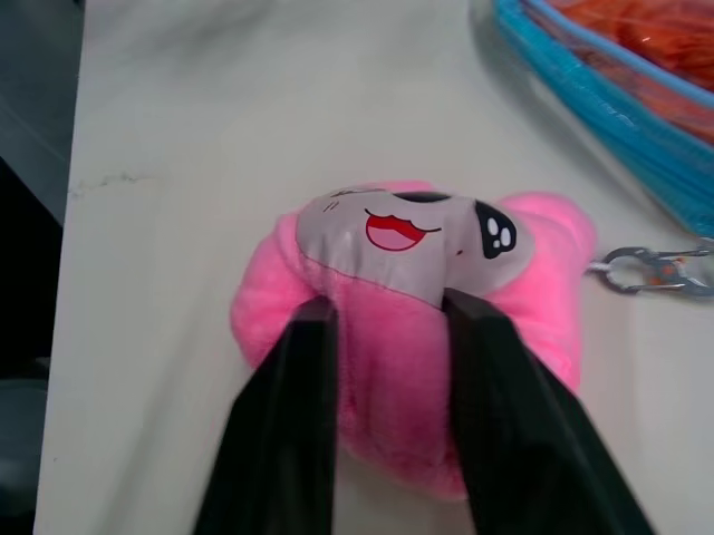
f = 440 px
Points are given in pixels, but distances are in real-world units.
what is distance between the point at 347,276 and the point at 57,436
11.6 cm.

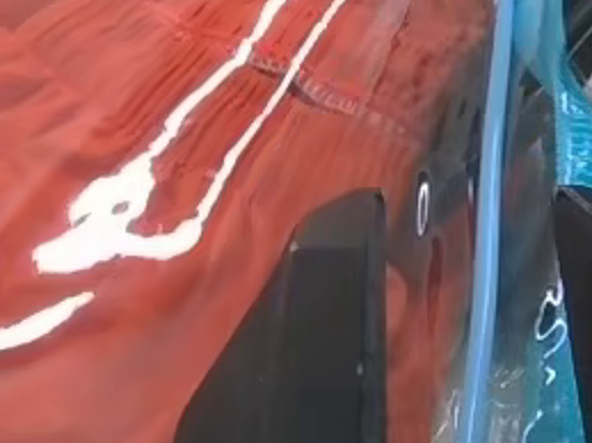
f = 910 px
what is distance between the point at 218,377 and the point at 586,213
3.8 cm.

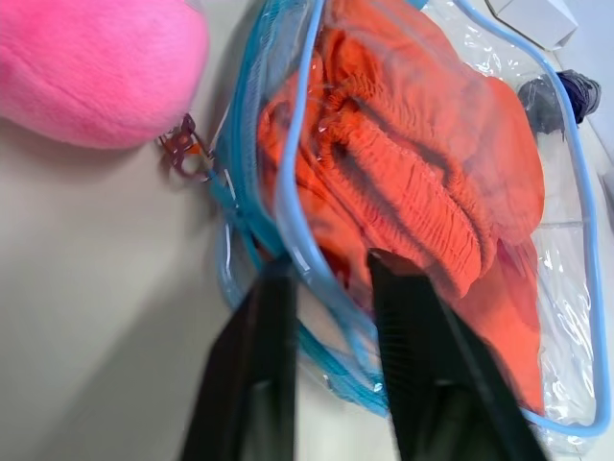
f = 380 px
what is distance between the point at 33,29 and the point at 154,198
6.5 cm.

